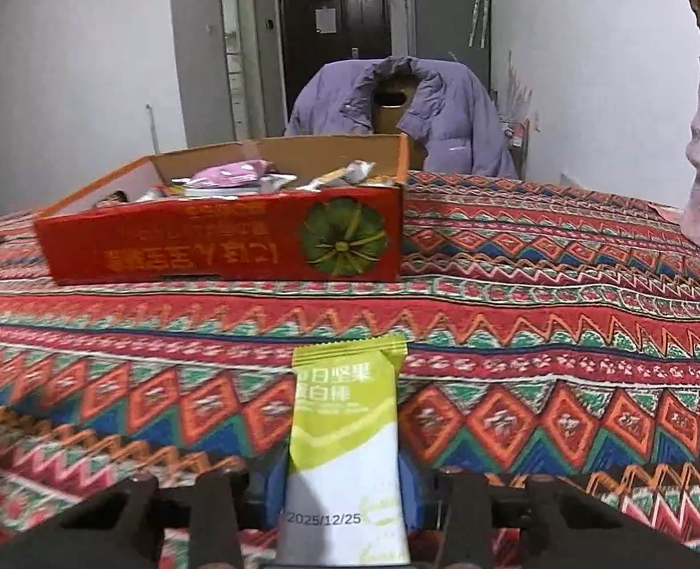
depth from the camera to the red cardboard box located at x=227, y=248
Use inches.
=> Its depth is about 12 inches.
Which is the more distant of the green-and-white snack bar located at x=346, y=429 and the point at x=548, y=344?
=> It would be the point at x=548, y=344.
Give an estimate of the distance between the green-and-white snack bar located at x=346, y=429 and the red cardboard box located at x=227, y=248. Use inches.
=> Close to 8 inches.
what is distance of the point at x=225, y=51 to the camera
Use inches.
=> 119 inches, roughly.
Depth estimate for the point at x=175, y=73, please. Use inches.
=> Estimated at 93 inches.
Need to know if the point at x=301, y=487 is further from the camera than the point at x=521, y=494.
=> Yes.
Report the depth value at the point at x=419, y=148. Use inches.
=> Estimated at 43 inches.
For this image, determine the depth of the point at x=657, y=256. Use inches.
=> Close to 13 inches.
